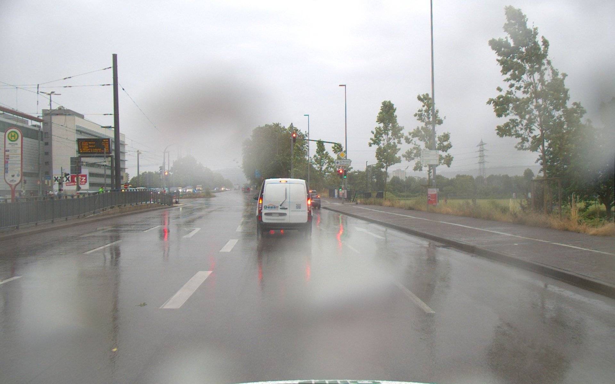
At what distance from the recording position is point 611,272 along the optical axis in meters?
8.78

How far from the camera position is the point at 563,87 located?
797 inches

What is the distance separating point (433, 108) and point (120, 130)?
59.2 feet

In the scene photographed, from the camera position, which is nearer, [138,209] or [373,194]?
[138,209]

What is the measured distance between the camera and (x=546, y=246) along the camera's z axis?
1220cm

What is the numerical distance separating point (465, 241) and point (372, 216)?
12.4m

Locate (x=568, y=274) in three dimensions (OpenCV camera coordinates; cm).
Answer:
(441, 140, 892)

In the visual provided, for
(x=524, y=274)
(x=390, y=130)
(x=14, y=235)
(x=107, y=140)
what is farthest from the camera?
(x=390, y=130)

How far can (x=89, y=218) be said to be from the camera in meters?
22.7

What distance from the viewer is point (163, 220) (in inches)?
1652

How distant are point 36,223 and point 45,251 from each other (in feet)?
3.68

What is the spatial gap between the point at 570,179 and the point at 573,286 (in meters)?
55.0

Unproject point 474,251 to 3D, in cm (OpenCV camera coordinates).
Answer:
(403, 149, 1291)

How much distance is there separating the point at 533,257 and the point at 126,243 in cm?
1012

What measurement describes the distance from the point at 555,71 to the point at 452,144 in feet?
45.8

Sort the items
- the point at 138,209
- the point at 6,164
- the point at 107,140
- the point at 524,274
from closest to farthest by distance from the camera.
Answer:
the point at 524,274 → the point at 6,164 → the point at 107,140 → the point at 138,209

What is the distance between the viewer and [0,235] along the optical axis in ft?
47.9

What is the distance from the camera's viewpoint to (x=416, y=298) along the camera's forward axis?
7314mm

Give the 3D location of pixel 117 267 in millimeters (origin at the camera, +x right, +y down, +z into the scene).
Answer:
(-3728, 1423, 9894)

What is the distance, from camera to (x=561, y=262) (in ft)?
32.4

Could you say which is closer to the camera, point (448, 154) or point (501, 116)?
point (501, 116)

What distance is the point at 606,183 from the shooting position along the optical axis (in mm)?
59827

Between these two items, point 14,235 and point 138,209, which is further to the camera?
point 138,209
